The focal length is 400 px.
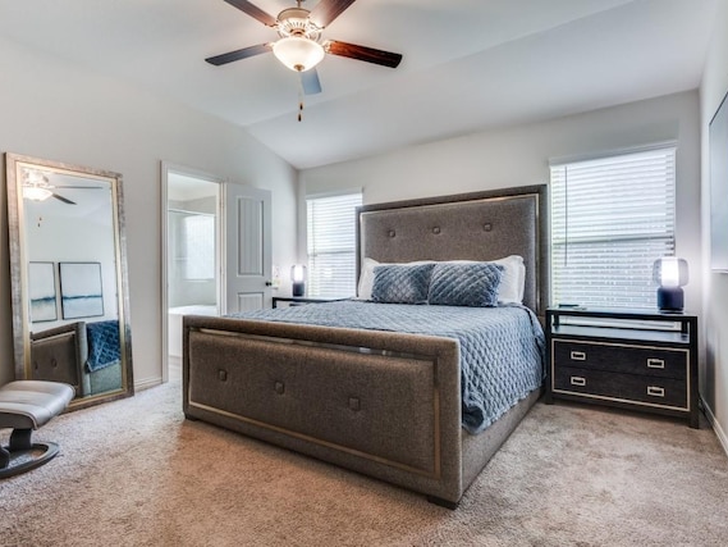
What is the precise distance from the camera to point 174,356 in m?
5.19

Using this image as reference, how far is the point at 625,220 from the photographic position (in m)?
3.31

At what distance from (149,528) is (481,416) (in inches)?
58.2

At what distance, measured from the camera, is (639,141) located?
127 inches

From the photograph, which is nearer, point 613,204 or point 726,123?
point 726,123

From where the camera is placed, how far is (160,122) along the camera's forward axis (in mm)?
3725

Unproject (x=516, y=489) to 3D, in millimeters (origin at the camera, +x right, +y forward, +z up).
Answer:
(724, 1873, -1027)

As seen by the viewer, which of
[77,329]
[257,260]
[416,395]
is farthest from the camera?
[257,260]

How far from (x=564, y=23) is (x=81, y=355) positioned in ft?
14.3

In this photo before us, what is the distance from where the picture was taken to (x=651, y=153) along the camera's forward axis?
126 inches

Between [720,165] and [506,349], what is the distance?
1564 mm

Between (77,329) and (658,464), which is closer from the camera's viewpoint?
(658,464)

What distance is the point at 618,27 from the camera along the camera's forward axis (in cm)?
265

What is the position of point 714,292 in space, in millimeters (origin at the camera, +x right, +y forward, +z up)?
(2333, 2611, -127)

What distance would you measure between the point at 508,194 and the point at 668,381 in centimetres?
197

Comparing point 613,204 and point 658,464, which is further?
point 613,204

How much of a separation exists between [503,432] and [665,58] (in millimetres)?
2875

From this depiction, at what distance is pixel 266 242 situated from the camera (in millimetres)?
4827

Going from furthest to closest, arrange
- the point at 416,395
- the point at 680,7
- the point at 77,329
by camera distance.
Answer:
the point at 77,329, the point at 680,7, the point at 416,395

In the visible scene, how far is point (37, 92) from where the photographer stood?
2.95 meters

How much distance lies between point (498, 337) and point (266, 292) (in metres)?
3.20

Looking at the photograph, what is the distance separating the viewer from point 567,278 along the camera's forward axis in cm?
357

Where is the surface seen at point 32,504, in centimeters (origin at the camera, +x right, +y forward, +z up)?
(-150, 181, -105)
